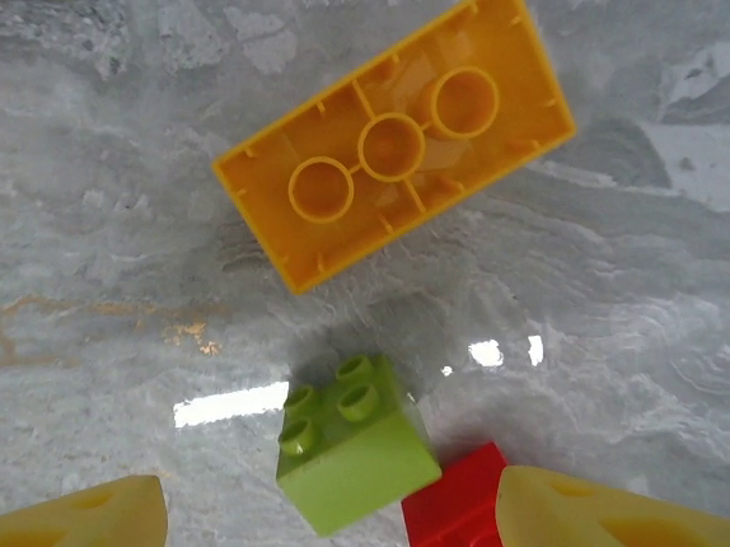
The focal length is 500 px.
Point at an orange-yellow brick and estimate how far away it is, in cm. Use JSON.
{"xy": [459, 104], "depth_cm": 9.8}
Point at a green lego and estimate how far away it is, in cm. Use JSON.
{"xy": [355, 445], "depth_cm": 10.5}
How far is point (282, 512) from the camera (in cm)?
14.8
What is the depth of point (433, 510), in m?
0.129
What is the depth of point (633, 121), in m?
0.115
